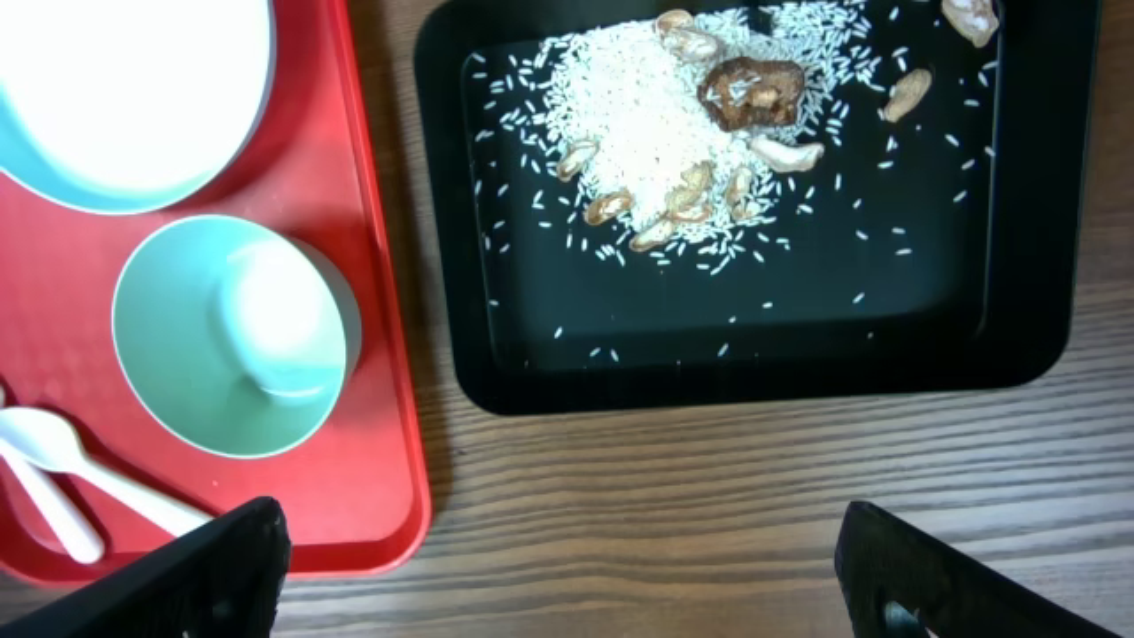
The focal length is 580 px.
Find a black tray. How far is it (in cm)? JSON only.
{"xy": [963, 325], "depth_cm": 28.0}
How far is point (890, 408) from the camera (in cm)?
29.5
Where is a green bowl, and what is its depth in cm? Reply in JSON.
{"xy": [238, 325], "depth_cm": 31.9}
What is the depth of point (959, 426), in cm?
29.4
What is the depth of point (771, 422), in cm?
30.3
